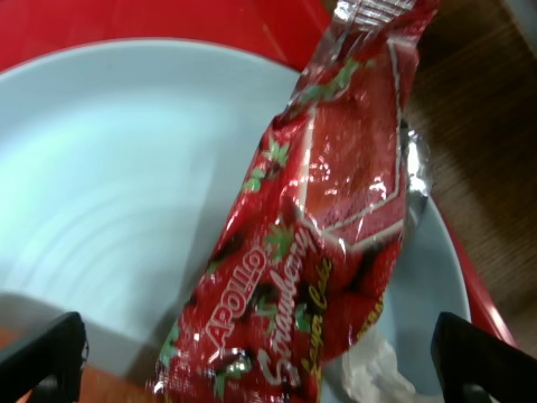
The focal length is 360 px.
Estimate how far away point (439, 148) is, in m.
0.133
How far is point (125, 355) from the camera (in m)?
0.117
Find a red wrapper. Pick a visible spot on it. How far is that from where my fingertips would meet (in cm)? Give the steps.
Where the fingertips would meet: pixel (258, 331), depth ≈ 9.5 cm
Red wrapper: pixel (285, 303), depth ≈ 9.1 cm
Forward = object depth − fingertip depth = 9.1 − 9.5 = -0.4 cm
Right of the fingertips ≈ 0.7 cm
Down from the fingertips ≈ -0.8 cm
Total distance = √(forward² + right² + down²) = √((-0.4)² + 0.7² + (-0.8)²) = 1.1 cm
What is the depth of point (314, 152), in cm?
8.9
